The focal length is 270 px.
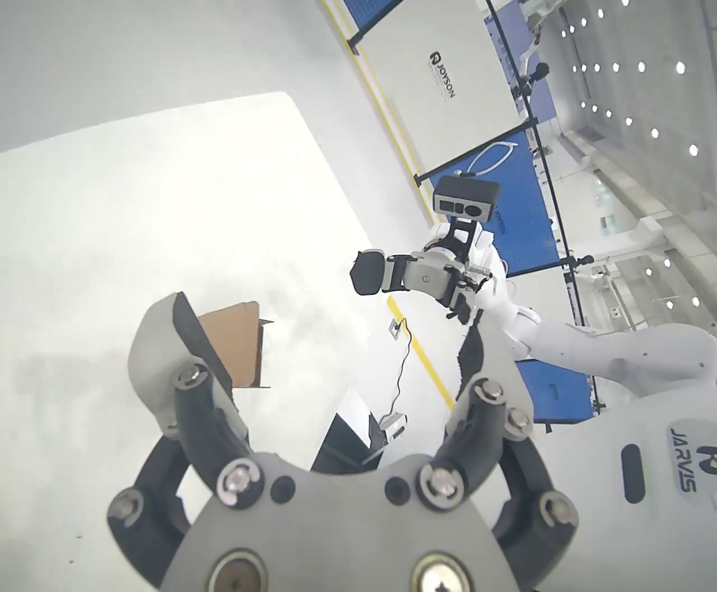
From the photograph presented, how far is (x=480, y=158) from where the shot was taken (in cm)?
255.2

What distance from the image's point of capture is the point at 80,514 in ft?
0.755

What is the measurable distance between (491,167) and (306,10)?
81.62 inches

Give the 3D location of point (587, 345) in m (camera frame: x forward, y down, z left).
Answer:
(0.437, 0.077, -0.418)

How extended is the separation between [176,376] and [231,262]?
1.254 ft

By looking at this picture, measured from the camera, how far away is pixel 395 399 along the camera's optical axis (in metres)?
1.789

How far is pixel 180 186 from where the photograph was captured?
0.385 m

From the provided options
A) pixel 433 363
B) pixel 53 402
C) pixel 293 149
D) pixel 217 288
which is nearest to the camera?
pixel 53 402

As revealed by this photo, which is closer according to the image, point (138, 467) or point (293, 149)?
point (138, 467)

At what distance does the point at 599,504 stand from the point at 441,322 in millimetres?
2433

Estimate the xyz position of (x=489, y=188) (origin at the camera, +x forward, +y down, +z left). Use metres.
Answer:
(0.280, -0.120, -0.157)

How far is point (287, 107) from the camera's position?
23.93 inches

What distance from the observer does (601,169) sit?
15.188 ft

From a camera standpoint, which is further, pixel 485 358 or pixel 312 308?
pixel 312 308

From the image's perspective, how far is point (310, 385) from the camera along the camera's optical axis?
515 mm

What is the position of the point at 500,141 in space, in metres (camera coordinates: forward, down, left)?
(2.390, -1.467, -1.457)

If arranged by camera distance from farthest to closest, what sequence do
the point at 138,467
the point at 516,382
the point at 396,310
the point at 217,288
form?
1. the point at 396,310
2. the point at 217,288
3. the point at 138,467
4. the point at 516,382

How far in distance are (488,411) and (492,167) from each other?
3.112m

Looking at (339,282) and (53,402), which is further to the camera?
(339,282)

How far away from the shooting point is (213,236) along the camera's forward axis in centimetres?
41.3

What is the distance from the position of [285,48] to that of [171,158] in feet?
6.320

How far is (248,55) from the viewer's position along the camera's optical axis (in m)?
1.394

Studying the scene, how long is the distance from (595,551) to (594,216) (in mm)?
6197
